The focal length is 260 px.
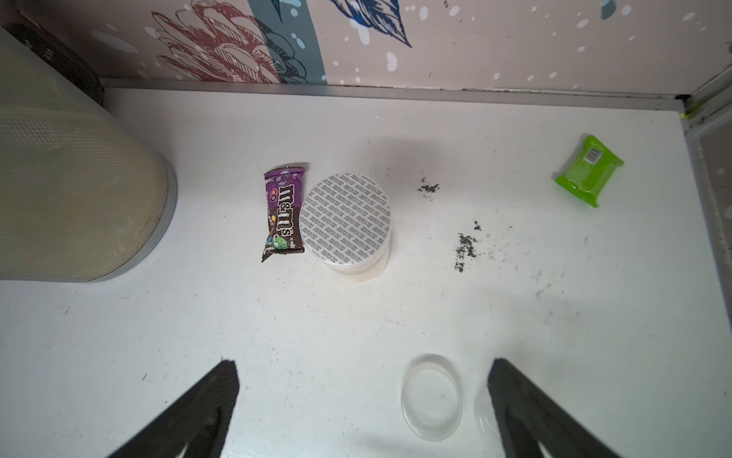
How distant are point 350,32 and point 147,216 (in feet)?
1.23

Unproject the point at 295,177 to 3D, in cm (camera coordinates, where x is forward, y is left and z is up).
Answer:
(36.6, 9.7, 6.5)

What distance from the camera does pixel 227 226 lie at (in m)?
0.37

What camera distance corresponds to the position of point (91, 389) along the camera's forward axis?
1.077 feet

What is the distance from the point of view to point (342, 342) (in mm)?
315

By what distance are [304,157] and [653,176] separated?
475 mm

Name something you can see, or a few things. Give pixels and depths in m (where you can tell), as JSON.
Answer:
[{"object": "clear lid", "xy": [432, 396]}, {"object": "wide jar", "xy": [344, 221], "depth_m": 0.228}, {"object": "green packet", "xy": [589, 170], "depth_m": 0.330}]

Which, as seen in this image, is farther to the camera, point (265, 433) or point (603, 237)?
point (603, 237)

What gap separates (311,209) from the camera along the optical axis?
23.5 cm

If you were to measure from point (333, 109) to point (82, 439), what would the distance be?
52.1 centimetres

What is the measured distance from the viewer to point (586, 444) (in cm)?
6.0

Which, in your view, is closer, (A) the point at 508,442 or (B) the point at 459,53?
(A) the point at 508,442

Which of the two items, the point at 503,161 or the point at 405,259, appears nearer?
the point at 405,259

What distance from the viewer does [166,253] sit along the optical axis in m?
0.37

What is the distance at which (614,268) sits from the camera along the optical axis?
309 mm

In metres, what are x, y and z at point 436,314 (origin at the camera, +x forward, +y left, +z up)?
(0.314, -0.089, -0.100)

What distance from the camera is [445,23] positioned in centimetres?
34.4

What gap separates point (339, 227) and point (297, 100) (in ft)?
0.96
